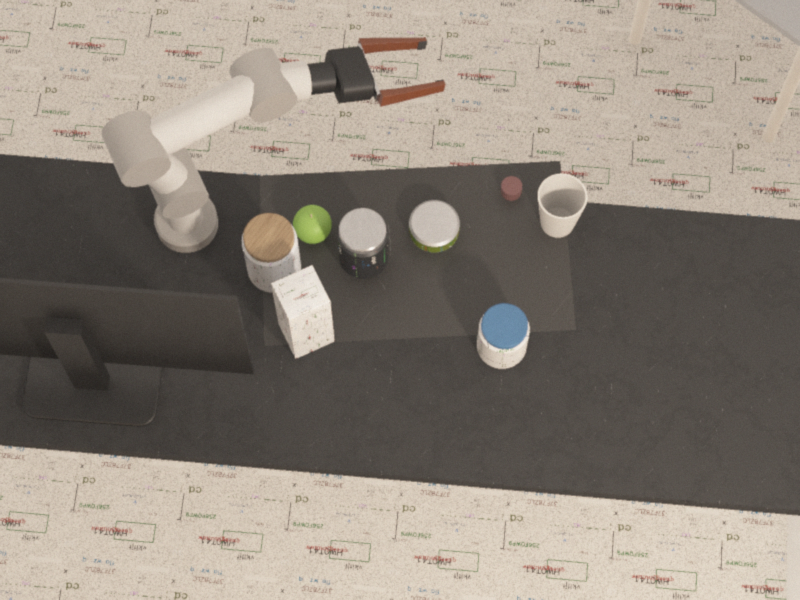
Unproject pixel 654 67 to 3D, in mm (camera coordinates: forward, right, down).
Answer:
(4144, 581, -531)

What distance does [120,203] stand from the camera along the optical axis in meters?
3.10

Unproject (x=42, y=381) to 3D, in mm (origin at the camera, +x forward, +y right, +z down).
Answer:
(2978, -587, 134)

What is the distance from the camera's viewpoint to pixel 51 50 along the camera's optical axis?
4.16 metres

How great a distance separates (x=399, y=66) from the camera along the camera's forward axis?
163.22 inches

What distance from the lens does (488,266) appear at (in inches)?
120.45

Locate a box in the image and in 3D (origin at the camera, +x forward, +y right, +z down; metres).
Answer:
(303, 311), at (2.831, -0.150, 0.018)

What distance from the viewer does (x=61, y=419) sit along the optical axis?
9.702 feet

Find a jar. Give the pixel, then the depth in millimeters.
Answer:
[503, 335], 2905 millimeters

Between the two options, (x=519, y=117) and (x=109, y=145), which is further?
(x=519, y=117)

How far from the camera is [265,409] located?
2.97 meters

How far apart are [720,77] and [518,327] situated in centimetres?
144.7

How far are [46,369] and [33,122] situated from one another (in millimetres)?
1249

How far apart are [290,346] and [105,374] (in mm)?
304

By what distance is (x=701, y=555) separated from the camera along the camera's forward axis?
374.2 cm

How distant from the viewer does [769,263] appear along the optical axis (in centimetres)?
306.1

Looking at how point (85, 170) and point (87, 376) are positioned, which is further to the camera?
point (85, 170)

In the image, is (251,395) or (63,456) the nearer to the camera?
(251,395)

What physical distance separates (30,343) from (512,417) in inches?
30.83
